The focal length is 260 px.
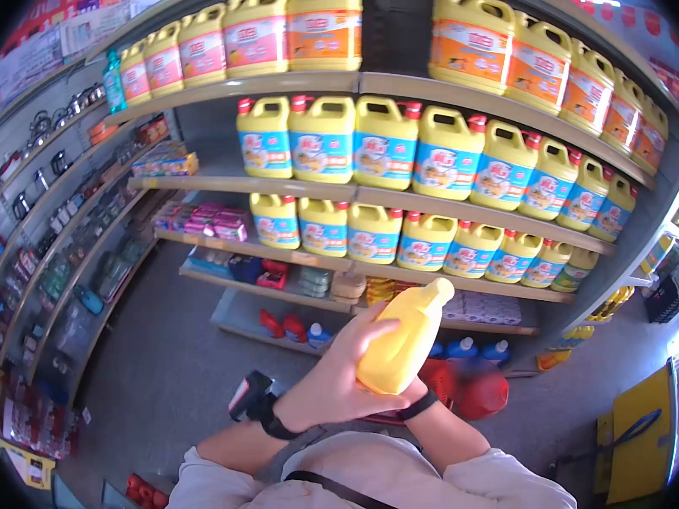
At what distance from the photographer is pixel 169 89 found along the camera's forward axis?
1.578 feet

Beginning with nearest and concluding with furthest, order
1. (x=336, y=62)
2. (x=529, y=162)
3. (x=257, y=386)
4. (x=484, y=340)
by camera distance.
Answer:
(x=257, y=386) < (x=336, y=62) < (x=529, y=162) < (x=484, y=340)

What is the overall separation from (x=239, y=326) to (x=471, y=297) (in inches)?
48.94

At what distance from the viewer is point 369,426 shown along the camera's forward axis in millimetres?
1182

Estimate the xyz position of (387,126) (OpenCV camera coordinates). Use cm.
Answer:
(10.3, -27.8, 51.0)

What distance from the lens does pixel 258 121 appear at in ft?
1.776

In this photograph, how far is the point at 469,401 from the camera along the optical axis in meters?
1.161

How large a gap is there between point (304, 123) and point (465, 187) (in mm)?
407

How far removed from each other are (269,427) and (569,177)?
803mm

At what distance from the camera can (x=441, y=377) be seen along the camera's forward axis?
1205 mm

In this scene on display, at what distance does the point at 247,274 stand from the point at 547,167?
114.0cm

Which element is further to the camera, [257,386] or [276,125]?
[276,125]

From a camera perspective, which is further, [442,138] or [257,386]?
[442,138]

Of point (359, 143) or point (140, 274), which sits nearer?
point (359, 143)

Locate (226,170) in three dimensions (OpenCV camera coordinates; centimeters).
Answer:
(-66.1, -48.9, 136.6)

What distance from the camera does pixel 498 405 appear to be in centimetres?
107.9

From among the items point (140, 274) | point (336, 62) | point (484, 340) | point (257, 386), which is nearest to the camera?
point (257, 386)

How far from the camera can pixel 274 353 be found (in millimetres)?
1524

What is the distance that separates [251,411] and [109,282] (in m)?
2.115

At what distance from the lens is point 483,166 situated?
1.669ft

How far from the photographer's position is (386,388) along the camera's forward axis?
0.848 feet

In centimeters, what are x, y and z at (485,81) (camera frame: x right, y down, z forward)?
(27.9, -33.4, 35.9)

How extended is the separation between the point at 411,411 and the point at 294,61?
692 mm
